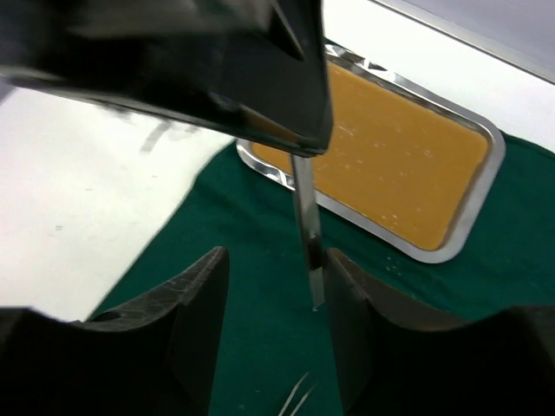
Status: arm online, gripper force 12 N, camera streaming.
Please report the distance between the lens and the point at (359, 138). (Unit: inches) 15.1
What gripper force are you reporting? The gripper force is 12 N.
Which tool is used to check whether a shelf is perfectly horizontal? A spirit level
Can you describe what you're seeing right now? I see dark gripper parts around a thin, narrow metallic piece, with a silver-rimmed tray with an orange-brown base lying on a dark green cloth over a white surface.
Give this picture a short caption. Gripper above a green cloth and tray
How far is the spot at (307, 234) located from the point at (29, 207)? (Unit: inches) 14.6
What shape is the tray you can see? The tray is a rectangle with rounded corners.
